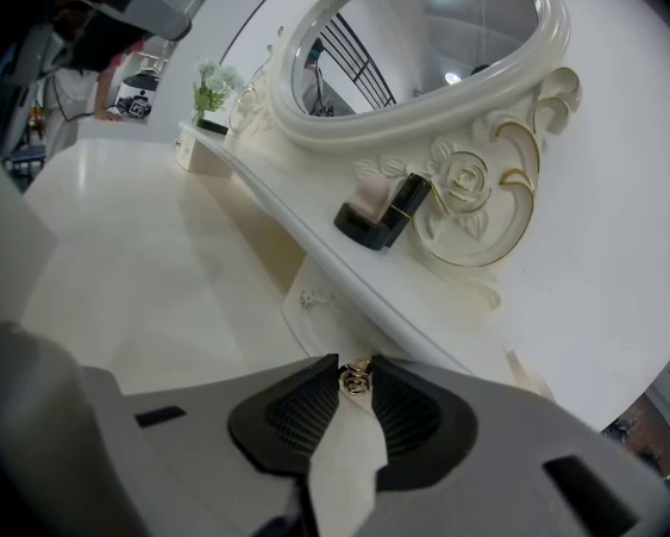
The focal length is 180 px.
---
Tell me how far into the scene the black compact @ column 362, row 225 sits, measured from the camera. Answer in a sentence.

It's 134 millimeters away.

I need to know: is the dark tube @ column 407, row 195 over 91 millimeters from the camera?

yep

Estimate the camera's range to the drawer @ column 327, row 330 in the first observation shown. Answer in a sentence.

Its depth is about 131 millimeters.

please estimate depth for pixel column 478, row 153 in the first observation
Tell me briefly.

Somewhere near 136 millimeters.

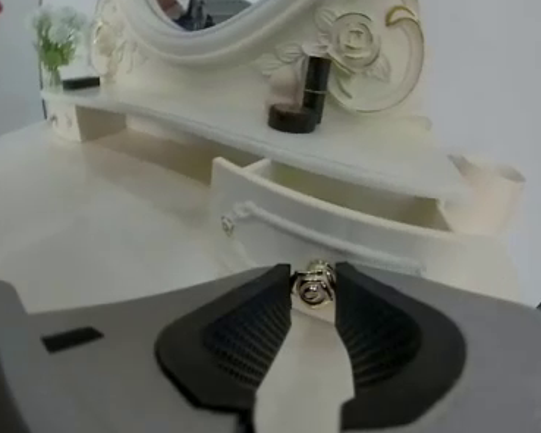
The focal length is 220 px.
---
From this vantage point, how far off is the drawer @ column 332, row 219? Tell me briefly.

Roughly 115 millimeters from the viewpoint.

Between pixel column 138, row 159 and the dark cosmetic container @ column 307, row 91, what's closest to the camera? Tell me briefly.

The dark cosmetic container @ column 307, row 91.

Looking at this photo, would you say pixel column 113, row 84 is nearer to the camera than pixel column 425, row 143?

nope

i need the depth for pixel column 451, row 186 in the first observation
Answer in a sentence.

I'd say 144 millimeters.

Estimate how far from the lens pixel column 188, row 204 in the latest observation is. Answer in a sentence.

Its depth is about 253 millimeters.

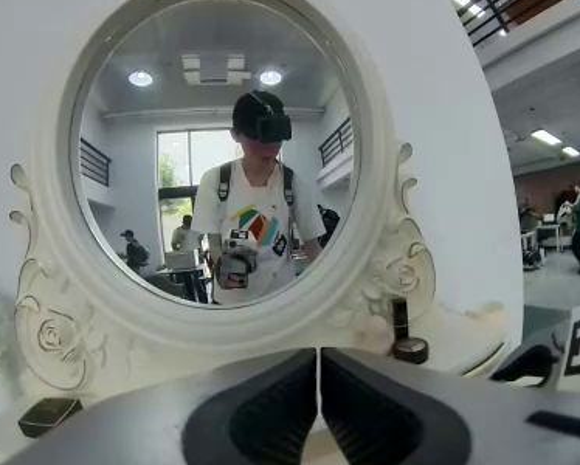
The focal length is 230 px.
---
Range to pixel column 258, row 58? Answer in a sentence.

That's 364 millimeters.

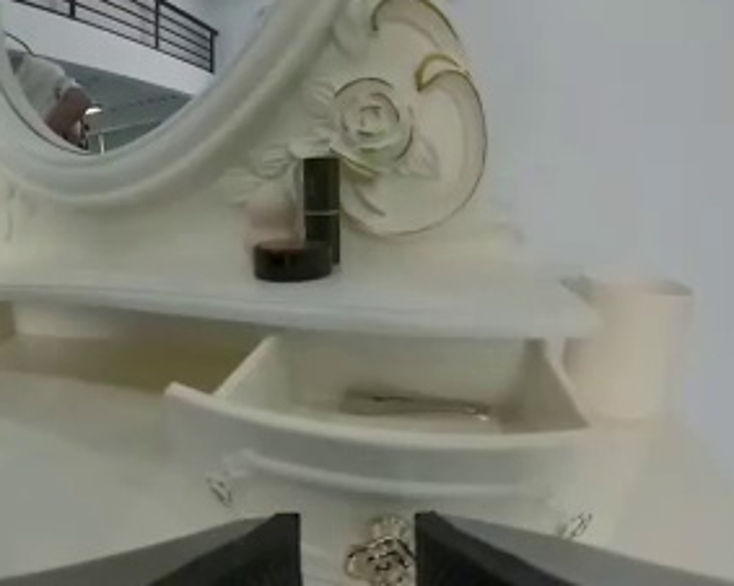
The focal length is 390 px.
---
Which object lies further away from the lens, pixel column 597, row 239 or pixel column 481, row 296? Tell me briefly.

Probably pixel column 597, row 239.

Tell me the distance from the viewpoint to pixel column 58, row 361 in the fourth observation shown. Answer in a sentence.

It's roughly 312 millimeters from the lens.

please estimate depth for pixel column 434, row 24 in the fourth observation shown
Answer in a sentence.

I'd estimate 252 millimeters.

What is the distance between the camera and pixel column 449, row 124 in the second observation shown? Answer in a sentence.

I'd say 196 millimeters.

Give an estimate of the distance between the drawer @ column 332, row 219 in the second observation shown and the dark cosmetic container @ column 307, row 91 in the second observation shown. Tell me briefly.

Best guess: 163 millimeters.

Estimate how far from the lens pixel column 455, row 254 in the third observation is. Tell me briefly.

About 419 millimeters.

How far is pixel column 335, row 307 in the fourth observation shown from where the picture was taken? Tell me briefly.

183 millimeters or so.

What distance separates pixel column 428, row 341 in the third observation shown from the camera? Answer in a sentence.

Its depth is about 300 millimeters.

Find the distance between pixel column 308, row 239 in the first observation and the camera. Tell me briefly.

Depth: 109 millimeters.

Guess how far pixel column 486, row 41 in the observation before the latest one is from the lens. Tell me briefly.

1644 millimeters from the camera.

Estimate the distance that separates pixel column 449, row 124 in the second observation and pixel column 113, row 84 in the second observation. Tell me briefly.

Estimated: 617 millimeters.

